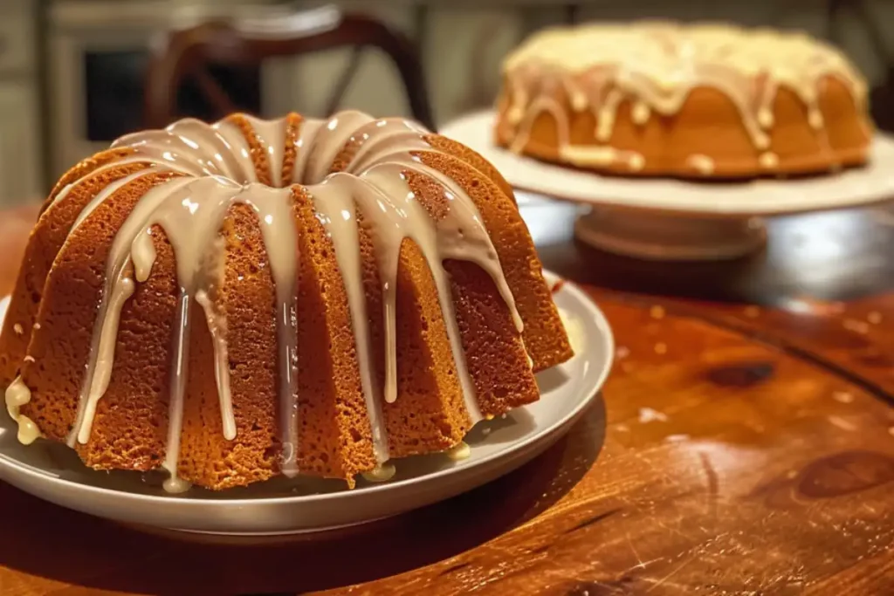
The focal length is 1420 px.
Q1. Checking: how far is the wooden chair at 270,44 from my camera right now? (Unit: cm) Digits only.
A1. 217.6

